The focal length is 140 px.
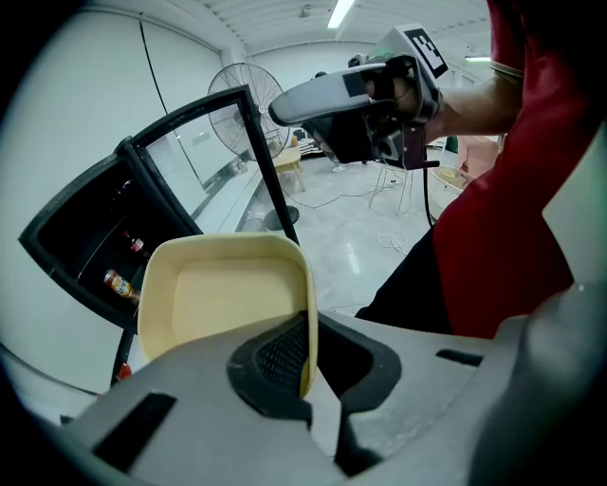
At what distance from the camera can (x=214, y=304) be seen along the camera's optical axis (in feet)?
0.45

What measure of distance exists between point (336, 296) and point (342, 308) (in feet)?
0.30

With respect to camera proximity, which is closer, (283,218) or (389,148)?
(389,148)

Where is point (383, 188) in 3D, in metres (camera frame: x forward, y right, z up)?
(1.624, 1.000, 0.681)

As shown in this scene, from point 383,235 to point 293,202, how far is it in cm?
112.1

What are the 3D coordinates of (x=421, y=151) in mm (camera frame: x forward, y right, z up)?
(111, 123, 96)

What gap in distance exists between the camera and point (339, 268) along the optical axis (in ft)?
3.38

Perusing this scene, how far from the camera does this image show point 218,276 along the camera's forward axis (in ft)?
0.47

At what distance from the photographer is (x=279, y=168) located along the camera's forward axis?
64.81 inches

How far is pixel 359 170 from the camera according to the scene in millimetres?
2080

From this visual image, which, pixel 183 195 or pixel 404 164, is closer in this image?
pixel 404 164

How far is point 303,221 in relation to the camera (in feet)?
4.82

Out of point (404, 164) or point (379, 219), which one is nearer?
point (404, 164)

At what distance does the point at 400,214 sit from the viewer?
1.27 meters

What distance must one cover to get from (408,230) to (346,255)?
25.31 inches

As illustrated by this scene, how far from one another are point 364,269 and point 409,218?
29.79 inches

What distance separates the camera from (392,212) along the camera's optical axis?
1314 millimetres

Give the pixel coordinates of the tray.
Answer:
[223, 294]
